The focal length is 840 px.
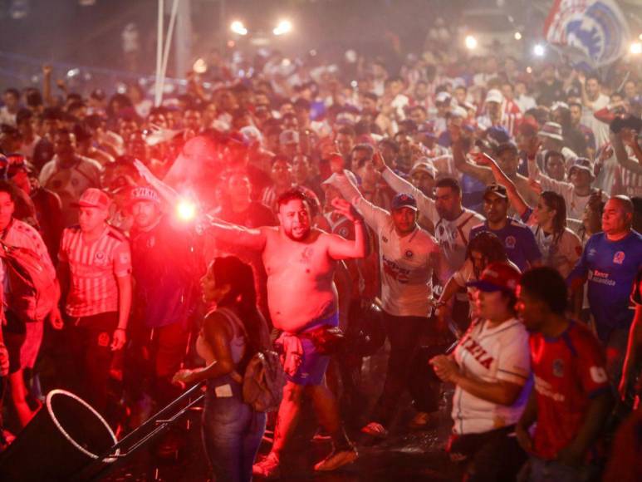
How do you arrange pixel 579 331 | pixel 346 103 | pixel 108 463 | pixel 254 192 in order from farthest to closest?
pixel 346 103, pixel 254 192, pixel 108 463, pixel 579 331

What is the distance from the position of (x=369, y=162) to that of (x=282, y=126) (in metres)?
4.73

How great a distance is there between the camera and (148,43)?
33.8 m

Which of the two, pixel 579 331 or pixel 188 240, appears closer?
pixel 579 331

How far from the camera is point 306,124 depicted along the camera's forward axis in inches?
626

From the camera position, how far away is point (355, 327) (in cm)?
799

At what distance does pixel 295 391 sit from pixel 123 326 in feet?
5.75

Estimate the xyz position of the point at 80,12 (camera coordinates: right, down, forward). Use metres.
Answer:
(-9.76, -9.31, 34.09)

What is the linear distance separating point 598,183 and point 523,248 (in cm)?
473

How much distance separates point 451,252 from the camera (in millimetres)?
8344

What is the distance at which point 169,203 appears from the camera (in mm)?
7531

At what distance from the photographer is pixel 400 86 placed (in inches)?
739

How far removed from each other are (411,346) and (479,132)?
6907 millimetres

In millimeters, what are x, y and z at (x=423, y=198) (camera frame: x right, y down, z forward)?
(1124, -471, 9227)

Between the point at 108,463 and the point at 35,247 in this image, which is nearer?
the point at 108,463

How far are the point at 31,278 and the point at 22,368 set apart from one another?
0.80 m

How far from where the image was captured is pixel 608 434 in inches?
190

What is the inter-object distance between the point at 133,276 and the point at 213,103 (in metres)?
8.65

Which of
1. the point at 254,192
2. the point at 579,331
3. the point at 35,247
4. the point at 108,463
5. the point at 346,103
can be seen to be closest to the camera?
the point at 579,331

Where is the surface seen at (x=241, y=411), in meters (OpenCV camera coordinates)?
(-0.50, 1.07, 5.24)

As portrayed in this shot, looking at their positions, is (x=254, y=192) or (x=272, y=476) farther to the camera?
(x=254, y=192)

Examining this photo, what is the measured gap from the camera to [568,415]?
429 centimetres

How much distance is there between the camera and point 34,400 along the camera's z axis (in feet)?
25.0
